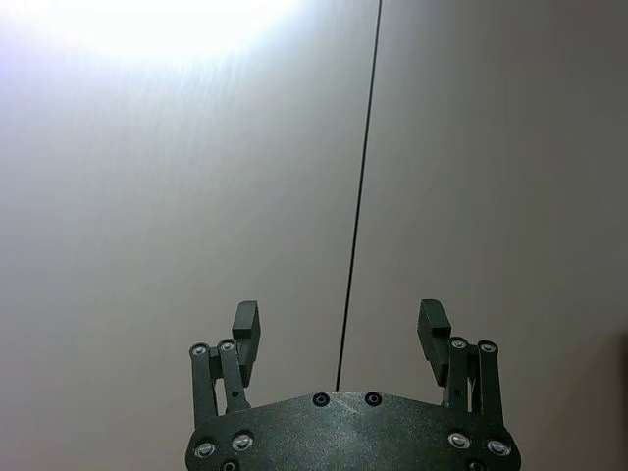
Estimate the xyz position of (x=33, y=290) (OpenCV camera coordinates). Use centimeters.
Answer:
(-28.8, 5.7, 39.0)

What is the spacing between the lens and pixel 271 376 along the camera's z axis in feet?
1.431

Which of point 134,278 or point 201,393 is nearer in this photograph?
point 201,393

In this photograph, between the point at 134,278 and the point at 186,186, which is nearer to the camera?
the point at 134,278

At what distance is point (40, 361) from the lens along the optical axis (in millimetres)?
380

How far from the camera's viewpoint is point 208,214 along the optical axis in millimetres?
451

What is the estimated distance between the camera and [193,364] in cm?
14.0

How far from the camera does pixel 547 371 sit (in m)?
0.526

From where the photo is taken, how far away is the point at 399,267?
501mm

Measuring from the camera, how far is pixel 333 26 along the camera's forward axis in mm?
533

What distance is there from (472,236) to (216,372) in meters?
0.471

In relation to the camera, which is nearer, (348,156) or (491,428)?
(491,428)

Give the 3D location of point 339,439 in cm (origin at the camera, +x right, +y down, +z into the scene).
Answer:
(0.7, 5.7, 10.7)

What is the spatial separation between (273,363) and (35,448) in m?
0.239

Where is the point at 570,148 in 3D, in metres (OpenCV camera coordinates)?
(0.399, -0.136, 0.598)

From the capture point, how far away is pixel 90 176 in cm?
42.4

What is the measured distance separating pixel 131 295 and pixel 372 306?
278mm

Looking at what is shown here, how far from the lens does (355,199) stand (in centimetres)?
50.2

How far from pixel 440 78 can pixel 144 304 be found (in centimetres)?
49.8

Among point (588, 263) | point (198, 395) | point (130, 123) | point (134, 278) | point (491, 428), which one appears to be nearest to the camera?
point (491, 428)

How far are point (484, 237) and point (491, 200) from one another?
57 mm

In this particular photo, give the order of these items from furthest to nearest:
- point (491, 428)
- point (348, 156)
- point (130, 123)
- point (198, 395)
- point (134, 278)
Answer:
point (348, 156), point (130, 123), point (134, 278), point (198, 395), point (491, 428)

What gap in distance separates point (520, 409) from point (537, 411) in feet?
0.087
